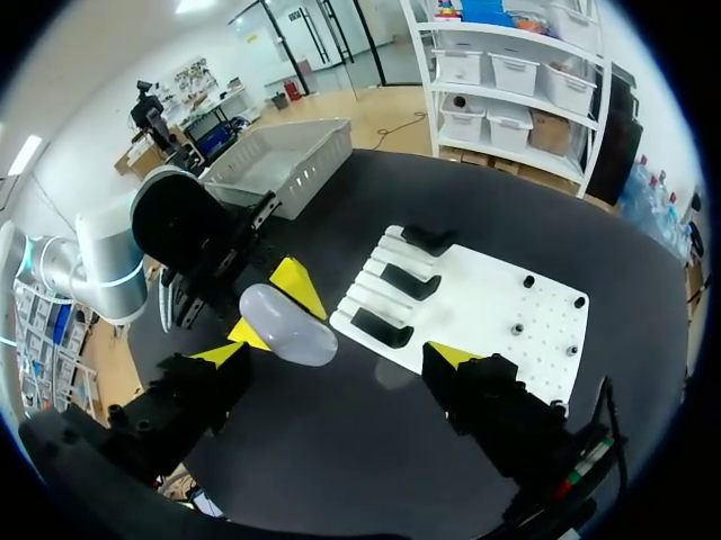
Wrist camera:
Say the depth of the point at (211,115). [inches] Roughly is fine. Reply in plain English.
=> From the lens, the point at (211,115) is about 113 in away.
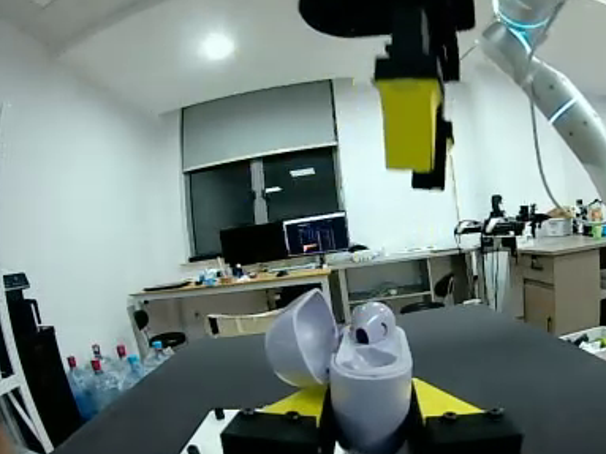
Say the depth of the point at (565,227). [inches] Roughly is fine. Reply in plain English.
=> From the lens, the point at (565,227) is about 81 in away.
